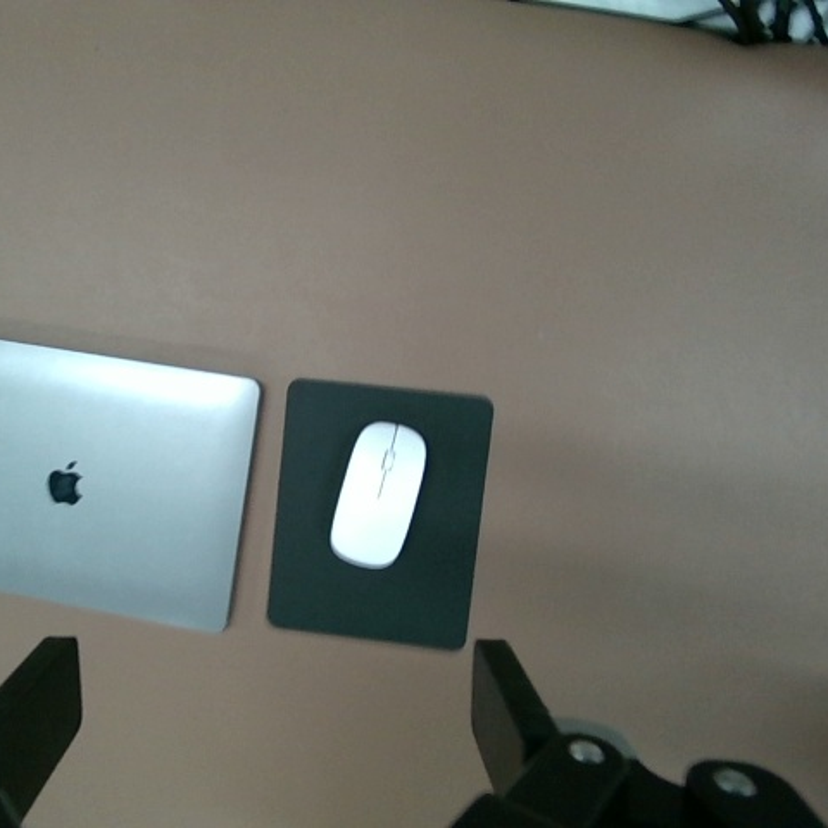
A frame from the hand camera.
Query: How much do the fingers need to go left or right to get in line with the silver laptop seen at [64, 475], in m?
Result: left: 0.201 m
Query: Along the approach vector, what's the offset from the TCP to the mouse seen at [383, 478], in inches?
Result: 13.9 in
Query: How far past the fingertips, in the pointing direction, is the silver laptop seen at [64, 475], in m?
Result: 0.392 m
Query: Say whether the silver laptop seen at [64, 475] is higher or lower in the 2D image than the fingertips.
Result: higher
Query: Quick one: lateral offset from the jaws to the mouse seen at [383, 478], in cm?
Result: right: 6.1 cm
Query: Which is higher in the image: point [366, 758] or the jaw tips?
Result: the jaw tips
